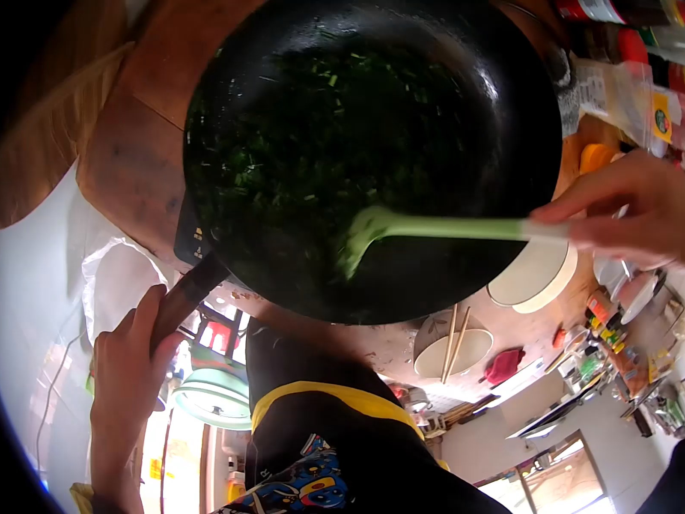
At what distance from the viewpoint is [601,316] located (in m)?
0.46

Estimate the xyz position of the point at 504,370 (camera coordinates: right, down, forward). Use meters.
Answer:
(0.446, 0.323, 0.586)

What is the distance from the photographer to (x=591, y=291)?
0.48 m

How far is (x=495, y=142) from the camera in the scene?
223mm

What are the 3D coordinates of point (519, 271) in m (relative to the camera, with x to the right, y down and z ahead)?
(0.267, 0.022, 0.335)

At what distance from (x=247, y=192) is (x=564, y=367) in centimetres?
135.2

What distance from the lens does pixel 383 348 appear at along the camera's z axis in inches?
20.34

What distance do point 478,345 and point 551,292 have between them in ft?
0.80

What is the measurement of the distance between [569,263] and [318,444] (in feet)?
1.92

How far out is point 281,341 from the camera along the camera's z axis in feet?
1.43

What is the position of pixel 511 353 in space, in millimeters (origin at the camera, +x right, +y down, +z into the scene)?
(443, 261, 564)

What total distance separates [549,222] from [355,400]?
316 millimetres

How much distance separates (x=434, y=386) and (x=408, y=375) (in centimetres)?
16.0

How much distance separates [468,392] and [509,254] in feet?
2.57

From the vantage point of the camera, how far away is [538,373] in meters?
0.77

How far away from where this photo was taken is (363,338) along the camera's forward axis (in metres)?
0.49

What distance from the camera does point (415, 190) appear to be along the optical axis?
0.27 metres

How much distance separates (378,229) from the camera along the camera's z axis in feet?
0.68
